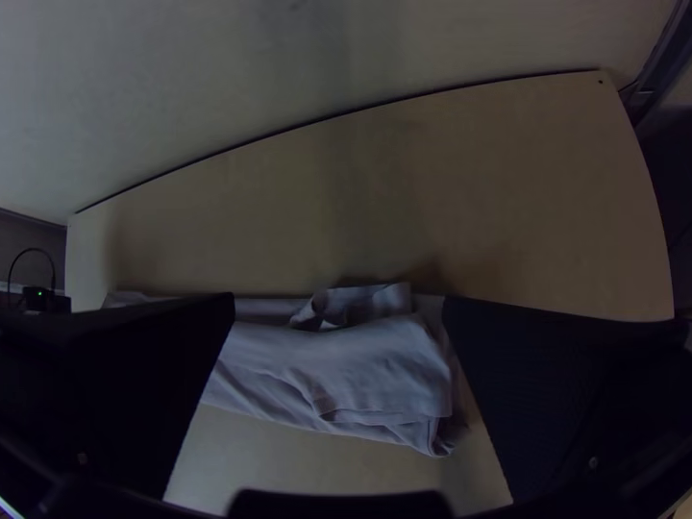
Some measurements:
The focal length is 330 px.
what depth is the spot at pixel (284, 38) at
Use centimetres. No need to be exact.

about 29 centimetres

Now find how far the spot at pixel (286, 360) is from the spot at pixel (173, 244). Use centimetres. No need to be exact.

about 29 centimetres

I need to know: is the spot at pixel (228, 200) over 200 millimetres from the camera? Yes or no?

yes

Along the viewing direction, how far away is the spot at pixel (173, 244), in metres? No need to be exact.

about 0.50 metres

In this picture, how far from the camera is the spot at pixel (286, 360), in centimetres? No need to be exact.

about 37 centimetres

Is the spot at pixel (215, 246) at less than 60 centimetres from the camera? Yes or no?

yes

